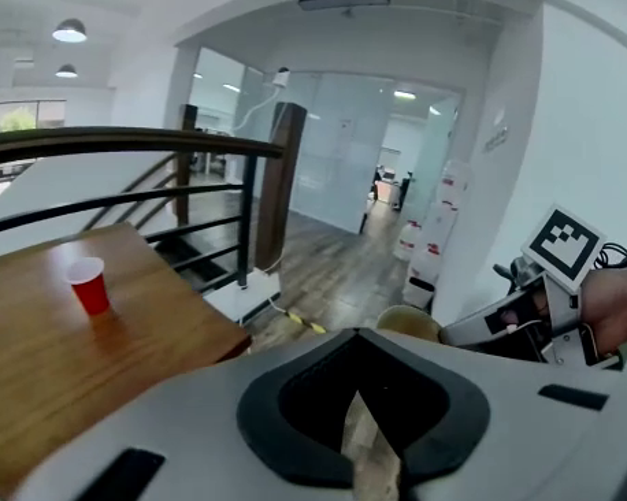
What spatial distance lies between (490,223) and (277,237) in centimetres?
129.8

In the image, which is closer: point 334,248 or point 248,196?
point 248,196

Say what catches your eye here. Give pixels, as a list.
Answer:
- black railing (97, 144)

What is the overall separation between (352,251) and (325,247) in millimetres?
338

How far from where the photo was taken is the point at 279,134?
1118mm

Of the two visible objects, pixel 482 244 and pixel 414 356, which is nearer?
pixel 414 356

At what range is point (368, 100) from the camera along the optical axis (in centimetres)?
238.9

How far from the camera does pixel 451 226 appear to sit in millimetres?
1721

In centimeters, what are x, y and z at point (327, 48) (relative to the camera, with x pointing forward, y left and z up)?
(228.3, -7.8, 300.0)

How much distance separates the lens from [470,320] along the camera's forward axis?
0.561ft

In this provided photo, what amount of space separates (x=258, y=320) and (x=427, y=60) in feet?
11.050

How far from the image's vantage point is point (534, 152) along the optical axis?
49.3 centimetres

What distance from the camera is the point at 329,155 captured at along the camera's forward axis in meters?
2.931

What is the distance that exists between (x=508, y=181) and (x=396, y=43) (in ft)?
8.851

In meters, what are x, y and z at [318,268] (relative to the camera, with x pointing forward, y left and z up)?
(1.982, -0.043, -0.177)

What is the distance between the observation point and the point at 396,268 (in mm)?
2242

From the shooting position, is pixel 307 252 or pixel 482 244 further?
pixel 307 252

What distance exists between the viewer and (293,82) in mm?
2862
